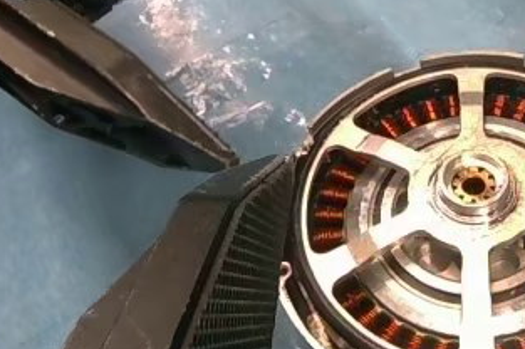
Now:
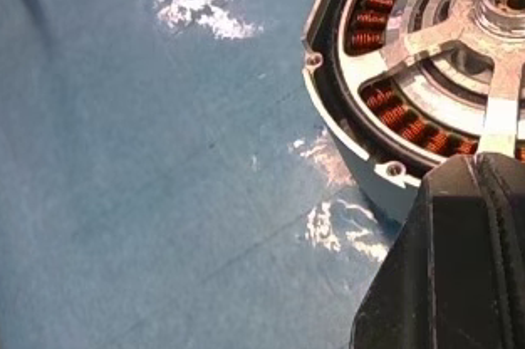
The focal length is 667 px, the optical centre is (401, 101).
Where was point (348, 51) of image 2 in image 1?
[310, 255]
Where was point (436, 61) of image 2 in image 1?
[398, 259]
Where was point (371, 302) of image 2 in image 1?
on the gripper
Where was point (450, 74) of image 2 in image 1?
[414, 269]
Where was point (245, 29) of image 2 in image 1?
hidden
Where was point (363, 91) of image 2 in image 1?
[332, 298]
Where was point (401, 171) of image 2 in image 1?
out of view
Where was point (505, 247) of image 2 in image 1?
on the gripper
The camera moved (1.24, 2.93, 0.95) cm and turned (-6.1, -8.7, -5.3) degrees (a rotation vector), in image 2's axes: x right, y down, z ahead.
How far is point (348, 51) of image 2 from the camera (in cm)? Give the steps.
Same point in image 1: (310, 255)
Lens distortion: small
With the camera's turn undone = (310, 255) rotated by (6.1, 8.7, 5.3) degrees = (402, 176)
Shift in y = 176 - 51 = 125 px
Pixels from centre = 176 - 101 = 75 px
Depth = (focal length · move down - pixels from centre · move ahead) / shift = (667 · 2.93 - 75 · 0.95) / 125 = (1954.31 - 71.25) / 125 = 1883.06 / 125 = 15.1 cm
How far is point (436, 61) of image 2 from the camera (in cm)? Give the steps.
Same point in image 1: (398, 259)
Lens distortion: small
With the camera's turn undone = (398, 259) rotated by (6.1, 8.7, 5.3) degrees = (488, 190)
Shift in y = 190 - 61 = 129 px
Pixels from centre = 190 - 101 = 89 px
Depth = (focal length · move down - pixels from centre · move ahead) / shift = (667 · 2.93 - 89 · 0.95) / 129 = (1954.31 - 84.55) / 129 = 1869.76 / 129 = 14.5 cm
